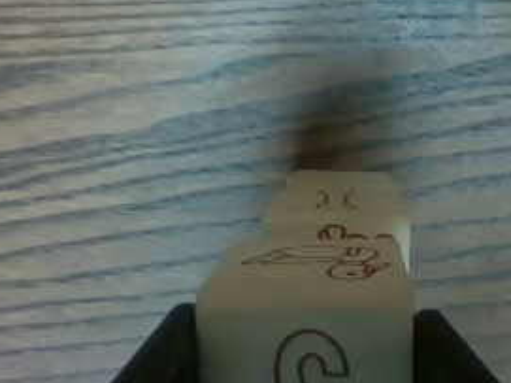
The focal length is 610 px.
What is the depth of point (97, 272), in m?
0.188
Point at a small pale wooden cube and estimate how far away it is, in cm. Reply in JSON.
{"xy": [304, 304], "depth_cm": 8.0}
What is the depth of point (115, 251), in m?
0.188
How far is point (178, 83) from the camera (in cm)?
18.4
